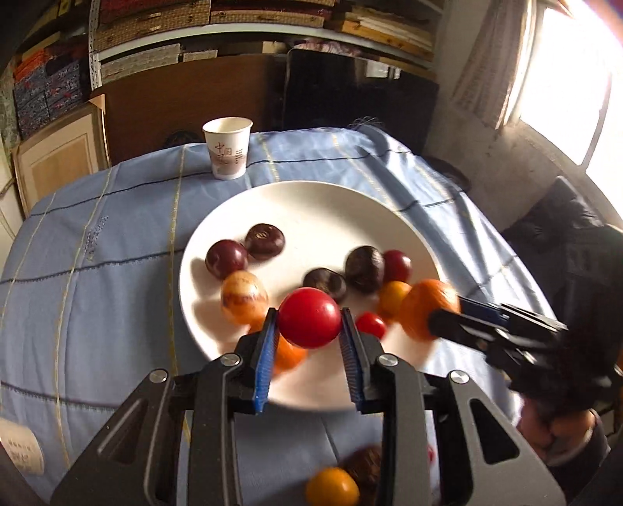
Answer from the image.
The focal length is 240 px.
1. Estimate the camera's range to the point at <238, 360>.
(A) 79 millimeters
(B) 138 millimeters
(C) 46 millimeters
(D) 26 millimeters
(A) 79 millimeters
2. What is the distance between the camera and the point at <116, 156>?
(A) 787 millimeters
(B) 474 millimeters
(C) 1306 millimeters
(A) 787 millimeters
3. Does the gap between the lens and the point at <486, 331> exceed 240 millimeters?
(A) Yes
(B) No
(B) No
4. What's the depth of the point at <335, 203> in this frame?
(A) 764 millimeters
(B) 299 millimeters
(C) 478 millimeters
(B) 299 millimeters
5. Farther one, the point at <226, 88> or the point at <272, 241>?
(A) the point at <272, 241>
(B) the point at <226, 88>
(B) the point at <226, 88>
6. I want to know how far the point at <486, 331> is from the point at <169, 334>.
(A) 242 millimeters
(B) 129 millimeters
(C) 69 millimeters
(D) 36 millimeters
(A) 242 millimeters
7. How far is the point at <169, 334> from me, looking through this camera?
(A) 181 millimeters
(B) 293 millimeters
(A) 181 millimeters
